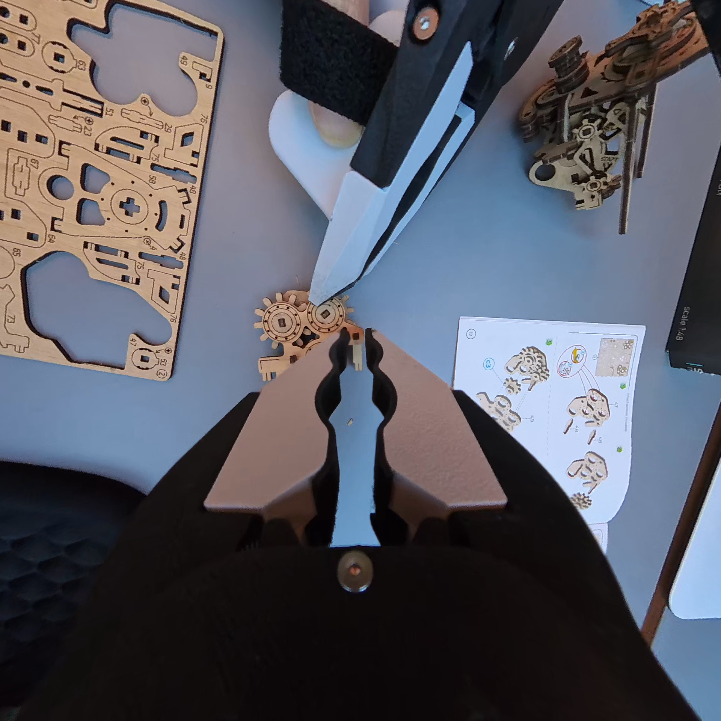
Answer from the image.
**What's nearer the camera in this picture, pixel x=628, y=272 or pixel x=678, y=535?**
It's pixel x=628, y=272.

**Can you tell how far pixel x=547, y=367 is from the camera? Measure in cm.**
Roughly 20.1 cm from the viewpoint.

**Pixel x=663, y=191 is less than 9 cm from camera, true?**
no

**From this vantage point, how far off is pixel x=315, y=32? Measure in cm.**
Maybe 8.5 cm.

**What's the range from the camera to pixel x=538, y=662? Measure in cm.**
About 4.1 cm from the camera.

